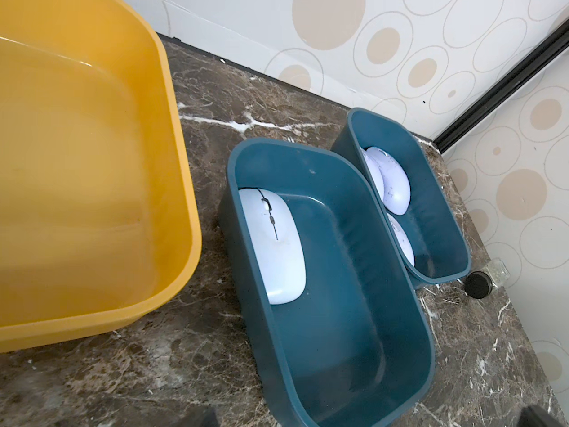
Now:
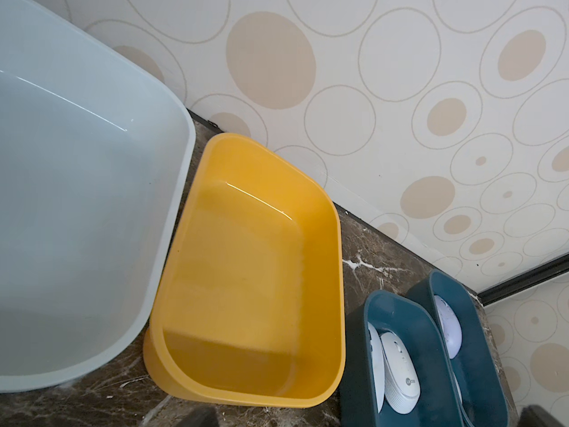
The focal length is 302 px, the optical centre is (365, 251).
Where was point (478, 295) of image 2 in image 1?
[433, 142]
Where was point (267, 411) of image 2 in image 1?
[119, 337]
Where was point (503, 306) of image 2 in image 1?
[462, 146]
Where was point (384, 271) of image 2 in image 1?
[294, 129]
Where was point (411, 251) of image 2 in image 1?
[337, 103]
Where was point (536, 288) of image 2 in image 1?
[495, 113]
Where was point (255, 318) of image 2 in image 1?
[57, 222]
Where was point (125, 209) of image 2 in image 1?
out of view
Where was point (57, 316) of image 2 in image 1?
out of view
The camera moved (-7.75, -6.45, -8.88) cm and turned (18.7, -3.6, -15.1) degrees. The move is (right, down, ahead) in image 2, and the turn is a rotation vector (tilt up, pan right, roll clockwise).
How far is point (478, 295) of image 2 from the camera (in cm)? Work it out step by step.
In image 1: (433, 142)
Lens distortion: small, but non-square pixels can throw off triangulation
Depth by eye ≈ 88.6 cm
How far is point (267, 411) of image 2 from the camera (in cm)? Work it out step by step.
In image 1: (119, 337)
Lens distortion: small, but non-square pixels can throw off triangulation
Depth by eye ≈ 27.7 cm
